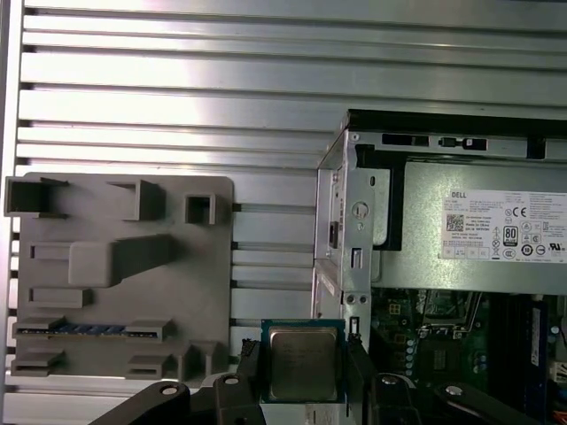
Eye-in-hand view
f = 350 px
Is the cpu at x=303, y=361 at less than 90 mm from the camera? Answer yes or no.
no
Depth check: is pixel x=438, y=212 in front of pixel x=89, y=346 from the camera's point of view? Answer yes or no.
yes
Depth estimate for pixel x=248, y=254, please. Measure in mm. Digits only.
365
